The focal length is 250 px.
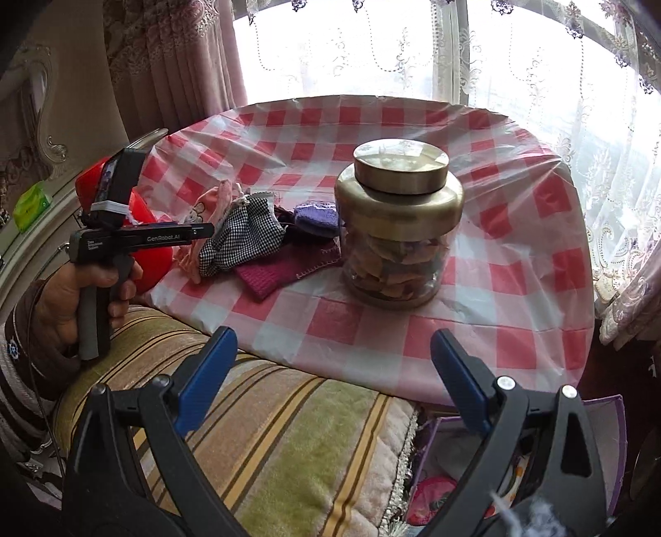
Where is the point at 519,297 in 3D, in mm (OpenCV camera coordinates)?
(252, 55, 277)

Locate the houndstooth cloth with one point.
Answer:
(244, 235)

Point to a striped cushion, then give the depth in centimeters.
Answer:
[269, 434], 14.6 centimeters

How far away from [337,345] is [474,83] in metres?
0.736

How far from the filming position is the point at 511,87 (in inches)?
18.10

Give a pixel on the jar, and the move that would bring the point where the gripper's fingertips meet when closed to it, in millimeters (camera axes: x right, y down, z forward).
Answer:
(397, 223), offset (53, -66, 86)

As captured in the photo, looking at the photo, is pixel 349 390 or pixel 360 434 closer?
pixel 360 434

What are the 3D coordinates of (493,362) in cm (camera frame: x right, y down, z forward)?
(17.8, 11.8, 22.6)

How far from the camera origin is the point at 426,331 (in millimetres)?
270

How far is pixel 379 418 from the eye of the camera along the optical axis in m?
0.186

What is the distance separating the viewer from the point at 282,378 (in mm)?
214

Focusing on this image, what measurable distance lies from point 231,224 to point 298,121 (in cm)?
43.8

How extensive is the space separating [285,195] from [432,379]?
0.443 metres

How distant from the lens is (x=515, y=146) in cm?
36.6

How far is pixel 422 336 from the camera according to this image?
0.871ft

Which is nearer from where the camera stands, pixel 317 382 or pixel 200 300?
pixel 317 382

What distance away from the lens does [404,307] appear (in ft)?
0.952

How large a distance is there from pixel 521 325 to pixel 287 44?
888mm

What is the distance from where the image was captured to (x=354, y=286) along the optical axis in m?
0.306

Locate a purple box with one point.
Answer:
(612, 455)

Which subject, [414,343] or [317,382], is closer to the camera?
[317,382]
